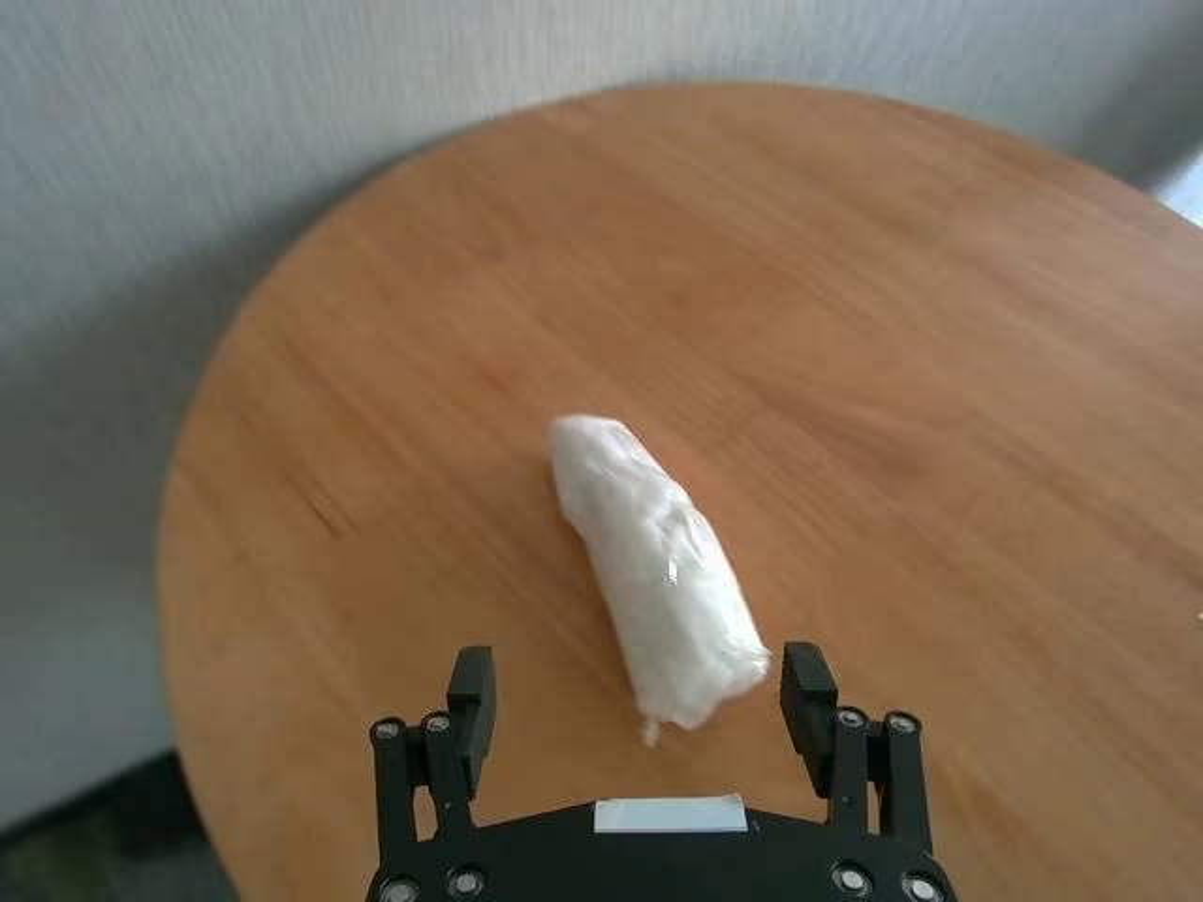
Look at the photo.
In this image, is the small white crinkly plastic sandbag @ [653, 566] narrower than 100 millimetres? Yes
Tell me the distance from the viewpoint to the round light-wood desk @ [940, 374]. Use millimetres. Around 371 millimetres
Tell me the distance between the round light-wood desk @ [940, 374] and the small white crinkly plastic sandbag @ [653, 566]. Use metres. Around 0.208 metres
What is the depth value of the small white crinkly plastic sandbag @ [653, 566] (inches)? Around 10.1 inches
